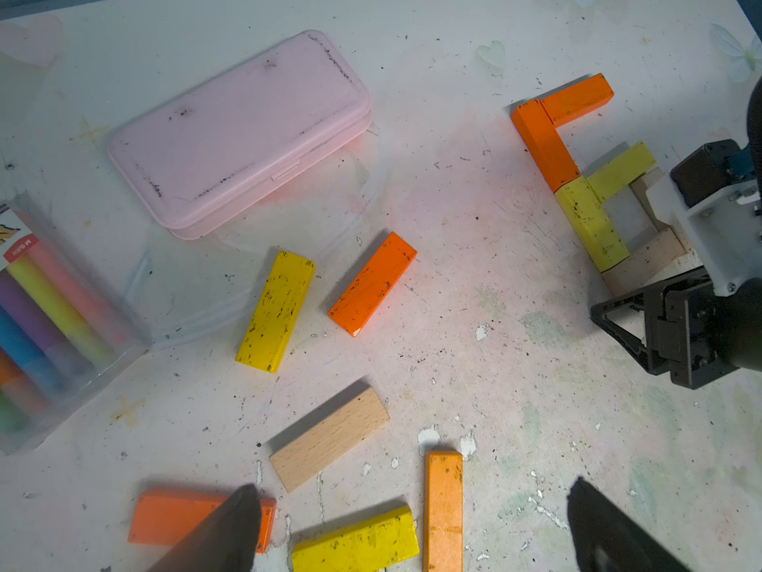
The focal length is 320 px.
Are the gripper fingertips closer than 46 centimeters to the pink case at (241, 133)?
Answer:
Yep
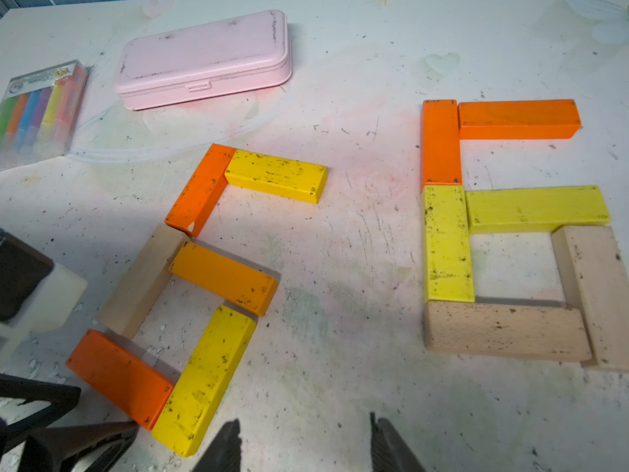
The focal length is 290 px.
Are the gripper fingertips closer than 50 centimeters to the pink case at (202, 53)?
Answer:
Yep
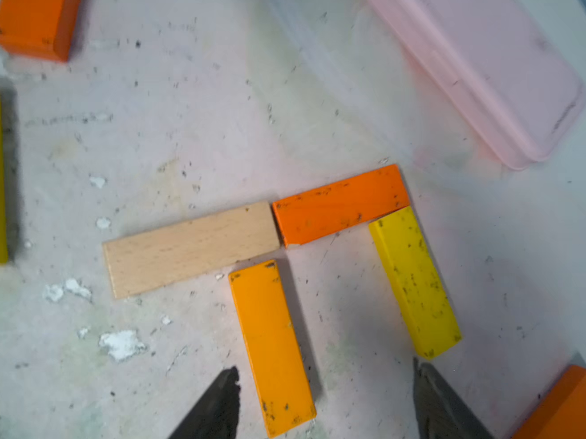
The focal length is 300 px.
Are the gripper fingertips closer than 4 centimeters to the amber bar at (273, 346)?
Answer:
Nope
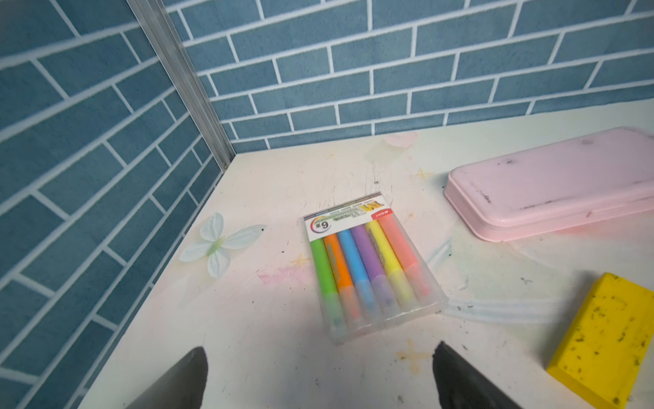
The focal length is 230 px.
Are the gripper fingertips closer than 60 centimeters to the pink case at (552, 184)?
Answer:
Yep
